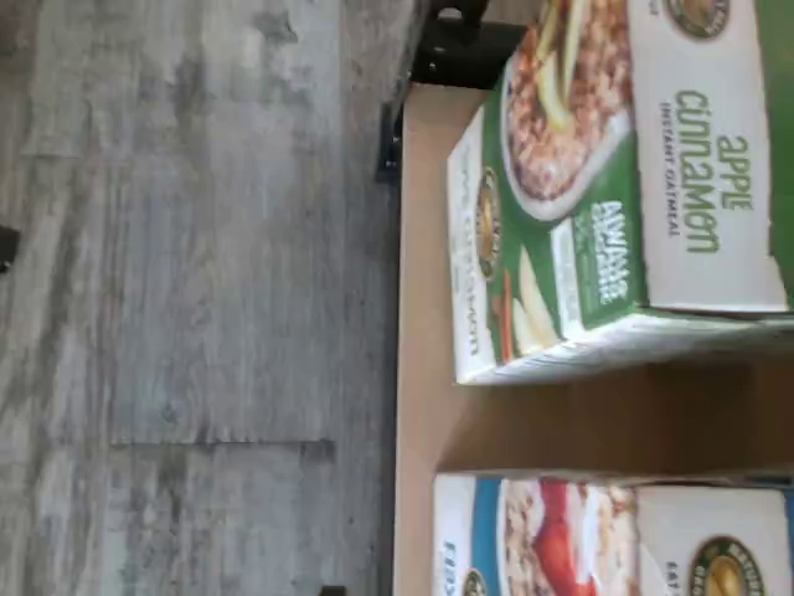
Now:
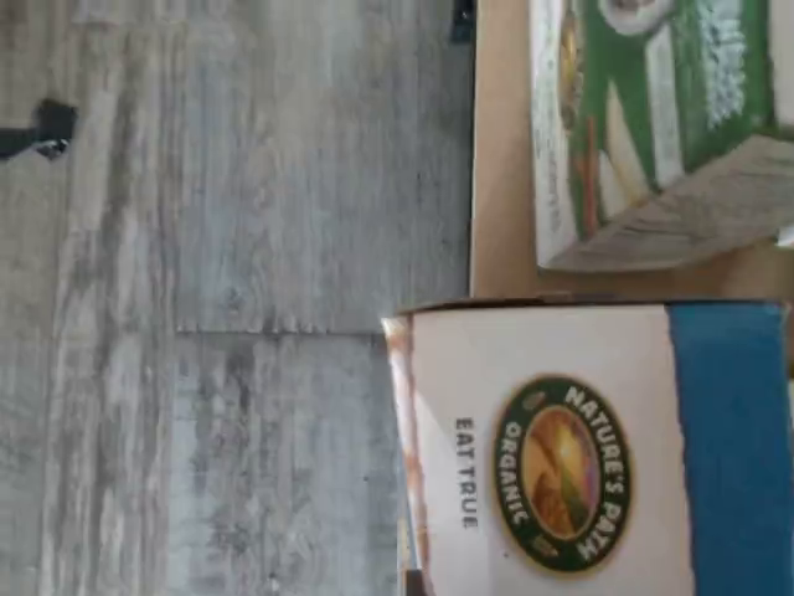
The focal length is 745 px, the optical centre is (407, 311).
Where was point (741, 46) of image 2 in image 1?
[624, 250]
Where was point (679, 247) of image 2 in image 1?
[576, 374]
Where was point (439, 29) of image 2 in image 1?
[363, 171]
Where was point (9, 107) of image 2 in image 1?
out of view
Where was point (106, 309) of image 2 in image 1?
[40, 424]
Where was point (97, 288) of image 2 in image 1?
[32, 403]
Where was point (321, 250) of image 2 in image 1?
[255, 364]
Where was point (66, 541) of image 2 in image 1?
out of view
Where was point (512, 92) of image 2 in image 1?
[432, 234]
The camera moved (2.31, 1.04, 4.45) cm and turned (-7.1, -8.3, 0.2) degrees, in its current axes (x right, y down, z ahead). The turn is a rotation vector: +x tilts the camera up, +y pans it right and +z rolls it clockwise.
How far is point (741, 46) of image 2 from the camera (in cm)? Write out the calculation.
Match in image 1: (624, 250)
Lens distortion: small
Without the rotation = (624, 250) rotated by (7.1, 8.3, -0.2) degrees = (752, 148)
Disparity in y = 148 - 46 = 102 px
Pixels from centre = 148 - 311 = -163 px
Depth = (focal length × move down - pixels from centre × move ahead) / disparity = (745 × 1.04 - (-163) × 4.45) / 102 = (774.8 - (-725.35)) / 102 = 1500.15 / 102 = 14.7 cm
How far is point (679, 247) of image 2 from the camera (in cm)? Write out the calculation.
Match in image 1: (576, 374)
Lens distortion: small
Without the rotation = (576, 374) rotated by (7.1, 8.3, -0.2) degrees = (694, 281)
Disparity in y = 281 - 247 = 34 px
Pixels from centre = 281 - 311 = -30 px
Depth = (focal length × move down - pixels from centre × move ahead) / disparity = (745 × 1.04 - (-30) × 4.45) / 34 = (774.8 - (-133.5)) / 34 = 908.3 / 34 = 26.7 cm
